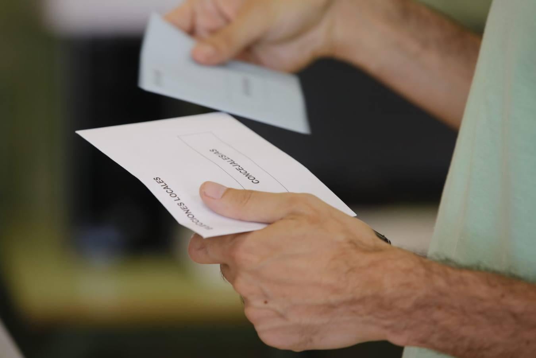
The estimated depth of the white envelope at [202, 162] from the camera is 58 cm.
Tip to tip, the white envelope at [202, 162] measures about 20 cm.
